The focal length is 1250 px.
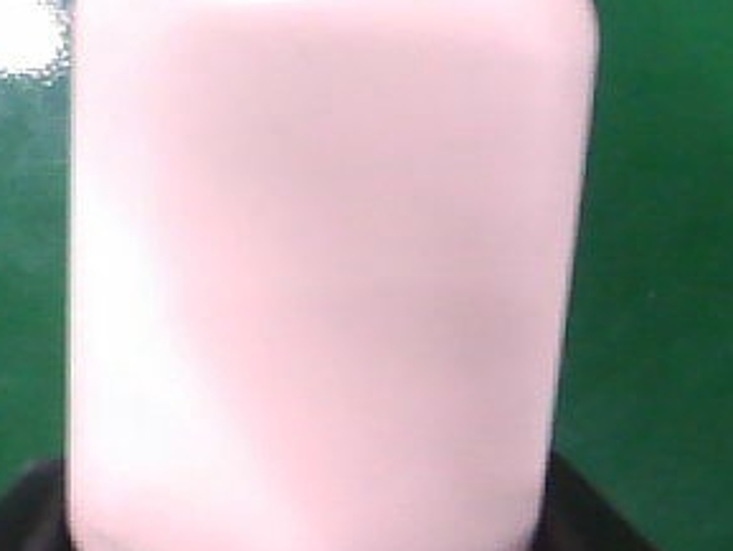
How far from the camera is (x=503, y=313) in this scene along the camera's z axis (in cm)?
10.3

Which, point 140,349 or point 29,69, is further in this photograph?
point 29,69

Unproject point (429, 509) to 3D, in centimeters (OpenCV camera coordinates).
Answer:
(0.5, 1.9, 10.5)

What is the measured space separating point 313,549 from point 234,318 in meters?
0.020

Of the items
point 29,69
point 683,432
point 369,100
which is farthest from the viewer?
point 683,432

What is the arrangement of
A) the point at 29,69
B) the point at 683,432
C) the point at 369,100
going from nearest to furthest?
the point at 369,100 < the point at 29,69 < the point at 683,432

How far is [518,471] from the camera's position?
0.358ft

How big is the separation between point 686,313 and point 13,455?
0.490 feet

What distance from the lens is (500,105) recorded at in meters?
0.096

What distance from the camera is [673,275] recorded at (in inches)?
10.80

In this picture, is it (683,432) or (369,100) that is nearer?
(369,100)

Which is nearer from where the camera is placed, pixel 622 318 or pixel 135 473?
pixel 135 473

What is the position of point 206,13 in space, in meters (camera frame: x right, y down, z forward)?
(-0.012, -0.020, 0.095)

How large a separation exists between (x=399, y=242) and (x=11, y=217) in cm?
18.5

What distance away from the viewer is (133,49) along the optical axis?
97 mm

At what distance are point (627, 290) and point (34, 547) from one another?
19.3 centimetres

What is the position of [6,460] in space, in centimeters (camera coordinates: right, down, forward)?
(-7.9, 4.1, 27.4)

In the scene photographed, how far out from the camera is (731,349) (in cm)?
27.8

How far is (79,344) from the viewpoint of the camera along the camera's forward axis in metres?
0.105

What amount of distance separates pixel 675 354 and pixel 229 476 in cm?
19.1

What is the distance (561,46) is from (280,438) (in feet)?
0.124

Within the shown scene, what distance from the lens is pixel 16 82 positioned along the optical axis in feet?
0.854

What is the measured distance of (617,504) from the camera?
0.926ft
